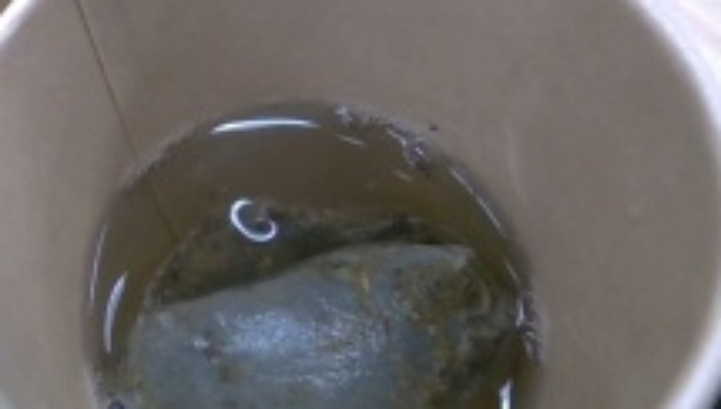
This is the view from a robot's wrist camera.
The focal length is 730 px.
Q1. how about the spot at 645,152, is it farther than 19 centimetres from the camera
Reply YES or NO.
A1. NO

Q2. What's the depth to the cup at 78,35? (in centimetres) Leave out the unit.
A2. 8.3

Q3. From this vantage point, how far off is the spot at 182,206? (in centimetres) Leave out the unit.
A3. 11.7

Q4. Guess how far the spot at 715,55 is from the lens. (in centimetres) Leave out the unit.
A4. 27.9

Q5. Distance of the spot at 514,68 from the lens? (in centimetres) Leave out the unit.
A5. 9.8

